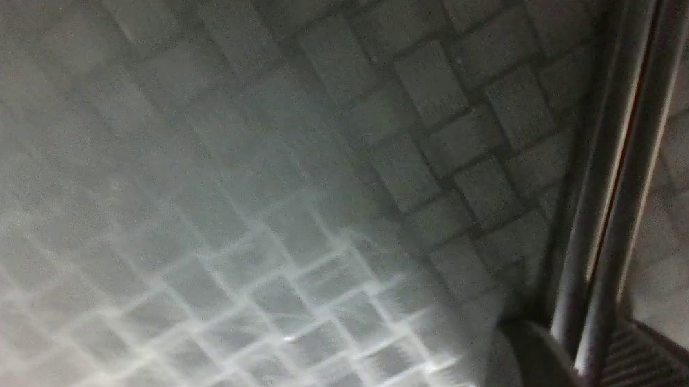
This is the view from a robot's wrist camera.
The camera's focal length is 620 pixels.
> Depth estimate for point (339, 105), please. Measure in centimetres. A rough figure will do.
About 10 centimetres.
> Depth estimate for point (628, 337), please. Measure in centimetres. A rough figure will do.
About 11 centimetres.
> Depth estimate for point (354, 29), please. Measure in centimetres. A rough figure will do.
About 9 centimetres.
